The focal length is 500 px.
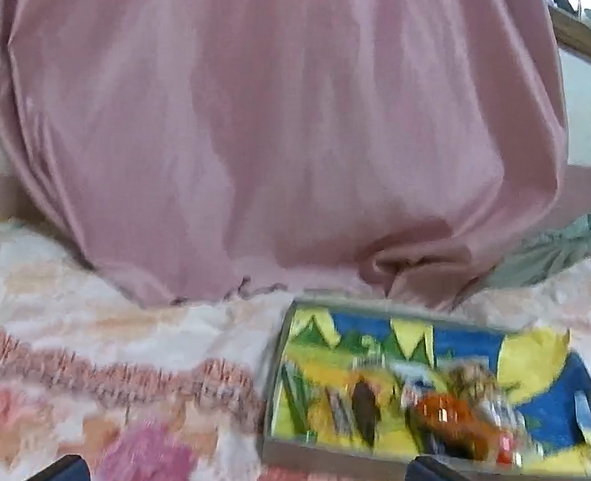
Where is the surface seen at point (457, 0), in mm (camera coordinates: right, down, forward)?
(253, -380, 674)

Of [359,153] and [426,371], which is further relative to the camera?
[359,153]

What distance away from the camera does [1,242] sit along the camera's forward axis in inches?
24.21

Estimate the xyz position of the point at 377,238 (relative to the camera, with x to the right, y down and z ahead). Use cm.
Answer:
(13.2, -0.6, 78.8)

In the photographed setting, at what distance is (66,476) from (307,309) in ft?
1.66

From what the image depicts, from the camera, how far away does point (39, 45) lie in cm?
57.8

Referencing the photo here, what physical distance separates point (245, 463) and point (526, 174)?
573 mm

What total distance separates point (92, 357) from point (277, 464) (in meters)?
0.21

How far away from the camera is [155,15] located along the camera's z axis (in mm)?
669

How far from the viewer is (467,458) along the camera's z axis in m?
0.38

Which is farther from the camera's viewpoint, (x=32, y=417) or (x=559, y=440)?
(x=559, y=440)

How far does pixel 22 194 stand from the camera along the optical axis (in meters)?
0.75

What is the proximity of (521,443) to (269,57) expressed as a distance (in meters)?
0.58

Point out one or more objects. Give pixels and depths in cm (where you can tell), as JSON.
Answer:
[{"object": "orange packet", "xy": [450, 414], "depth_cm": 40.5}, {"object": "tray", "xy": [399, 462]}, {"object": "pink curtain", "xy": [277, 110], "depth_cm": 70.7}]

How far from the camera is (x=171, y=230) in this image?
731 mm

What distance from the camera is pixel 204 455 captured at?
1.123ft

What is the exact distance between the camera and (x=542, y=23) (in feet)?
1.94

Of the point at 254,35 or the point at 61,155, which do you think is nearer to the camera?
the point at 61,155
